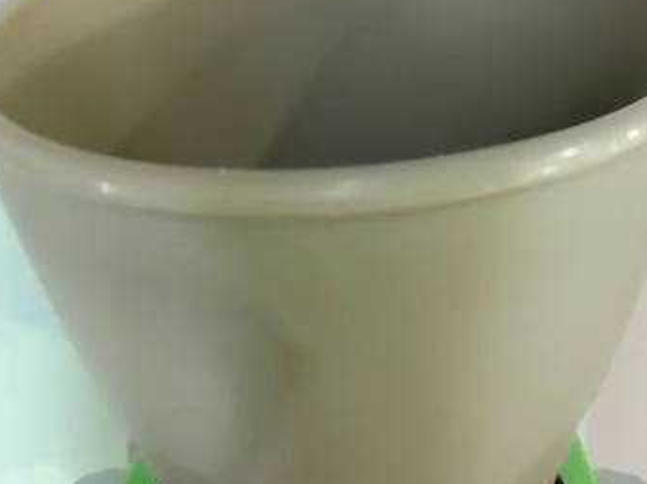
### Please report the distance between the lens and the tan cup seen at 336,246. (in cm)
5.4 cm

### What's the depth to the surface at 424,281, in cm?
5.7 cm

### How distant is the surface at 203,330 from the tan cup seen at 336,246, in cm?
1.6 cm

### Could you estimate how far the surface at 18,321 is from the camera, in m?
0.154 m

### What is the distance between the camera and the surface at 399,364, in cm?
6.3 cm

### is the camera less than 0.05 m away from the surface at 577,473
No

